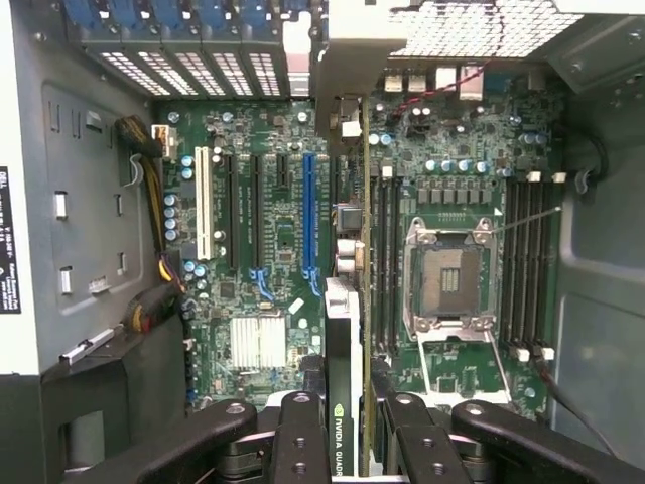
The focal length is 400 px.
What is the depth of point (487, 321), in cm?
32.9
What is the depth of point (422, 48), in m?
0.260
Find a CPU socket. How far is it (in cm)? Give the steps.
Position in the image: (448, 264)
Edge pixels: (448, 337), (450, 229)
Span in pixels = √((450 - 448)² + (337 - 229)²) = 108 px
Real span ≈ 8.7 cm
Depth = focal length × real span / span in pixels = 400 × 8.7 / 108 = 32.2 cm
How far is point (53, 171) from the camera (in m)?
0.191
